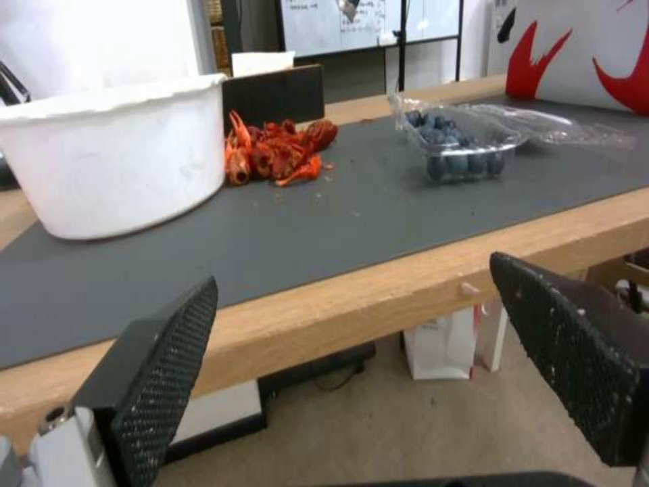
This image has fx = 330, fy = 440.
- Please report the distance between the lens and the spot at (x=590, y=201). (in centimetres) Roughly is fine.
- 26 cm
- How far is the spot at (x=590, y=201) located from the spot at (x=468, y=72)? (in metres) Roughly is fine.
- 3.11 m
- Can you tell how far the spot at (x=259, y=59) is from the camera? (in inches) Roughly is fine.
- 25 in
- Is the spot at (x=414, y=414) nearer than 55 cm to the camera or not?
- No
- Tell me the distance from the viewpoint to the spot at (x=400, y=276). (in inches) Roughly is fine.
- 8 in
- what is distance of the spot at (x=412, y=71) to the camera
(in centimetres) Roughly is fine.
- 281 cm
